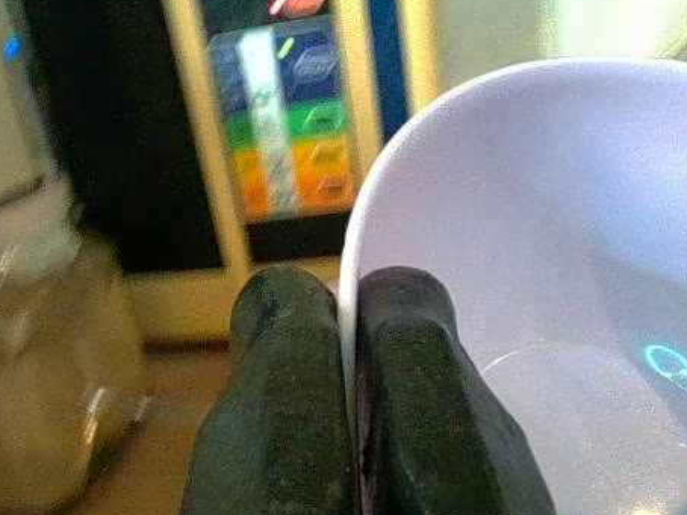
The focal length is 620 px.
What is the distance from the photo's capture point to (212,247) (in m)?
0.360

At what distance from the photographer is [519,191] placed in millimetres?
144

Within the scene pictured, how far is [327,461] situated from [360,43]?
0.940 ft

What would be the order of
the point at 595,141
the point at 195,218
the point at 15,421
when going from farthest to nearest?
1. the point at 195,218
2. the point at 15,421
3. the point at 595,141

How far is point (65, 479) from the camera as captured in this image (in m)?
0.271

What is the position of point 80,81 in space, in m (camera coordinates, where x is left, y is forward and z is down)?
(0.148, 0.333, -0.099)

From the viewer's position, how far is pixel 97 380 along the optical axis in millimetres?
291

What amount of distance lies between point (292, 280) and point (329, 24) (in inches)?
9.84

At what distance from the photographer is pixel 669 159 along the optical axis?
0.475 ft

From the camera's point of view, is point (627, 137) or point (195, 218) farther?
point (195, 218)

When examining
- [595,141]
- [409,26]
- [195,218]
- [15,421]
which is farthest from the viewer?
[195,218]

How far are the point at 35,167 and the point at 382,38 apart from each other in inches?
7.26

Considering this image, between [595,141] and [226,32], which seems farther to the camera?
[226,32]

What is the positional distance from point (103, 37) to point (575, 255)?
0.279m

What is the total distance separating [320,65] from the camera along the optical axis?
1.046ft

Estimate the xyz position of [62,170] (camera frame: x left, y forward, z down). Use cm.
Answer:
(16.9, 35.5, -5.2)

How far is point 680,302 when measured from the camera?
0.153 m

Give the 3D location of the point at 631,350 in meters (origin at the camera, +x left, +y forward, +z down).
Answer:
(-0.070, 0.155, 0.023)

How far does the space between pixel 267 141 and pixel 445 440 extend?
29.1cm

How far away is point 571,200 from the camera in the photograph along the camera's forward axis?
148 millimetres

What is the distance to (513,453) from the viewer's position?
6.1 centimetres

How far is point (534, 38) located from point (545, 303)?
1.204 feet

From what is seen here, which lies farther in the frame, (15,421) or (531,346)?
(15,421)
